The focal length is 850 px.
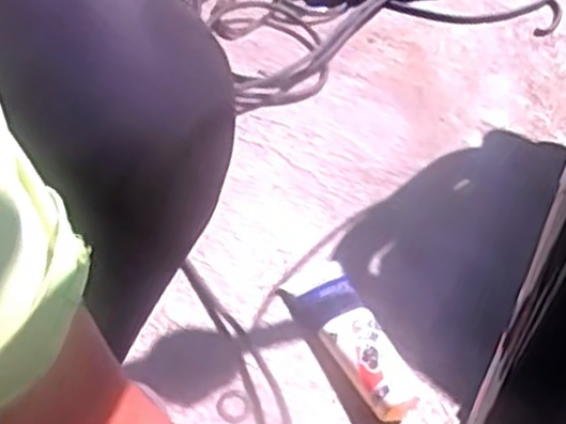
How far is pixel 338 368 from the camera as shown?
2.374 ft

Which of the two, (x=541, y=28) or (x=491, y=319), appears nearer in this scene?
(x=491, y=319)

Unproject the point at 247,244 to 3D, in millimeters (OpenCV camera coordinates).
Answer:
(-33, 31, 808)

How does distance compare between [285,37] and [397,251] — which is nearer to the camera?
[397,251]

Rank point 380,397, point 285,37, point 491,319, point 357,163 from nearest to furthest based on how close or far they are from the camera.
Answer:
point 380,397
point 491,319
point 357,163
point 285,37

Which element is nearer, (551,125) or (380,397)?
(380,397)

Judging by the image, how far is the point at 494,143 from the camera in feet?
3.088

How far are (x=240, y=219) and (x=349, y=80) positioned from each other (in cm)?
23.9

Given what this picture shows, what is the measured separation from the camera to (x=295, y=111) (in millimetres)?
914

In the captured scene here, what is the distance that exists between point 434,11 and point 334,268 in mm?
407

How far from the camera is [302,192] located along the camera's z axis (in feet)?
2.801

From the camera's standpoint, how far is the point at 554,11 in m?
1.064

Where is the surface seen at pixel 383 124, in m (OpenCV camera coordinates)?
(0.108, -0.093, 0.921)

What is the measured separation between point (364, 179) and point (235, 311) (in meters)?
0.207

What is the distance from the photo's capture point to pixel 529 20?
1038 mm

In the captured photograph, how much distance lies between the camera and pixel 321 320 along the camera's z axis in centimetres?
75.0

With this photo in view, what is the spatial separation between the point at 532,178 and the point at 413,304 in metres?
0.227

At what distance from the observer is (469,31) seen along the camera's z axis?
1.025 metres

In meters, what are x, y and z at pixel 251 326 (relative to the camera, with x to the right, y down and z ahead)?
(-0.027, 0.102, 0.753)

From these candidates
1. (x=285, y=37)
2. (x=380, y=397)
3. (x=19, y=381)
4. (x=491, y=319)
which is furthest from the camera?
(x=285, y=37)

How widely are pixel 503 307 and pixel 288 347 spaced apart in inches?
8.45

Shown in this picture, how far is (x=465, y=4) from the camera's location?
3.445 feet

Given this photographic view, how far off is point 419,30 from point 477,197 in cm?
24.3
